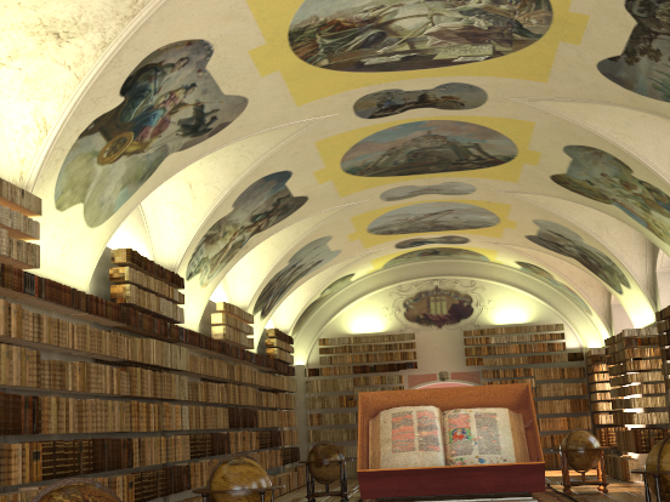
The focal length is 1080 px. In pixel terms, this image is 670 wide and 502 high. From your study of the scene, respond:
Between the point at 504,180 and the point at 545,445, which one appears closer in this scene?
the point at 504,180

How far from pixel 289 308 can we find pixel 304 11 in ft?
75.1

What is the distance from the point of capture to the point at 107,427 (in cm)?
1586

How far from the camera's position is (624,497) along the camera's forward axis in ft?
75.2

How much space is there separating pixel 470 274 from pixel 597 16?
24.2 m

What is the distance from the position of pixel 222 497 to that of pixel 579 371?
24636 millimetres

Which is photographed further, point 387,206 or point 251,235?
point 387,206

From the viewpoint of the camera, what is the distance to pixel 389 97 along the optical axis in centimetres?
1930

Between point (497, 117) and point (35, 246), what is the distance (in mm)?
10247

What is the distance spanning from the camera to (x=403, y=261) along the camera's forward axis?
38.6 meters

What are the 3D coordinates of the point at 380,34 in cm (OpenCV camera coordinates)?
(68, -326, 1613)

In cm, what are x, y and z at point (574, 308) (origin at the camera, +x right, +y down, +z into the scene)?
(833, 199, 3821)

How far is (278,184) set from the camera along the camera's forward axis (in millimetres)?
22659

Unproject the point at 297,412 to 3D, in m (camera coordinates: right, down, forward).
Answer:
(-1.34, 5.77, 38.61)

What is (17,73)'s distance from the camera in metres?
13.3

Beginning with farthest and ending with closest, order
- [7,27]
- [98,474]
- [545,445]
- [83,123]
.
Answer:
[545,445] > [98,474] > [83,123] > [7,27]

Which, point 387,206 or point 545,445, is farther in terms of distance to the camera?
point 545,445

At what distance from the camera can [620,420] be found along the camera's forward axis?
98.2 ft

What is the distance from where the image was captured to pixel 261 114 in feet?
59.6

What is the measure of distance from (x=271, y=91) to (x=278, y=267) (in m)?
12.5

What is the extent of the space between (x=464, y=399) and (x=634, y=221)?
57.5ft

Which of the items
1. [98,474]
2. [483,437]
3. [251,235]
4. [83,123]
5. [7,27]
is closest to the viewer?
[483,437]

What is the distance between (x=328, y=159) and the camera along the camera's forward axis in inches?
884
